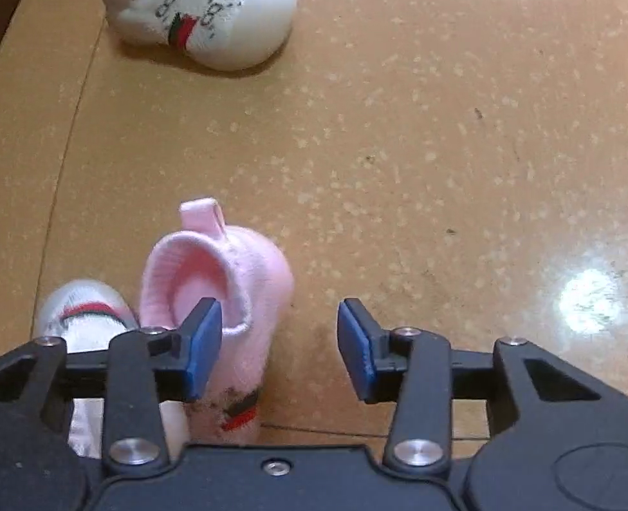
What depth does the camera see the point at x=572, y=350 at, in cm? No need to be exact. 19 cm
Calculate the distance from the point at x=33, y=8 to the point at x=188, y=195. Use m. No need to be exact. 0.29 m
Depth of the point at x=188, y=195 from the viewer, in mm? 247 mm
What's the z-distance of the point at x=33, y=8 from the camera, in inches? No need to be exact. 13 in
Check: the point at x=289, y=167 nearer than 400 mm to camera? yes
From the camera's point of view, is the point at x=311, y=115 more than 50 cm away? no
